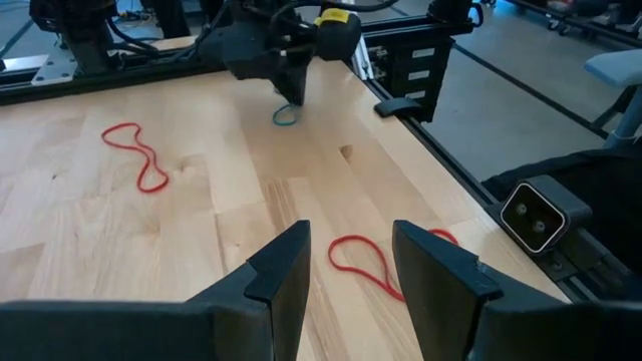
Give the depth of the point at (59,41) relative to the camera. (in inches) 20.6 inches
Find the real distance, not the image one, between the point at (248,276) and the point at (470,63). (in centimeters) 271.7 centimeters
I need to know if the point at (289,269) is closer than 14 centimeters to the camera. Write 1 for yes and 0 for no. 1
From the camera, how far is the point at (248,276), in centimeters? 6.7 centimeters
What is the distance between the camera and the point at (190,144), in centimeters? 37.1 centimeters
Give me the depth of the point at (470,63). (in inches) 93.7 inches
